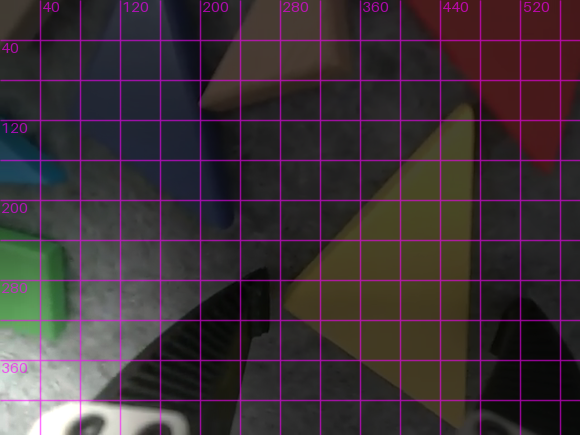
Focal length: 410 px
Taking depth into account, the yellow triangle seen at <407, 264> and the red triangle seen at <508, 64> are five centimetres apart.
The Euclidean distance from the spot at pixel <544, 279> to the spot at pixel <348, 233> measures six centimetres.
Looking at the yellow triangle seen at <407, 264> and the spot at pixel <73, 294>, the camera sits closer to the yellow triangle seen at <407, 264>.
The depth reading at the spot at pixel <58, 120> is eleven centimetres.
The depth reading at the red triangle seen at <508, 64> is nine centimetres.
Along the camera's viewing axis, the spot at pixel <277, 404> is fifteen centimetres out.
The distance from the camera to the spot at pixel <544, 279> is eleven centimetres.
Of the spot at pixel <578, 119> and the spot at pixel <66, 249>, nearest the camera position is the spot at pixel <578, 119>.
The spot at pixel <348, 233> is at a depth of eleven centimetres.
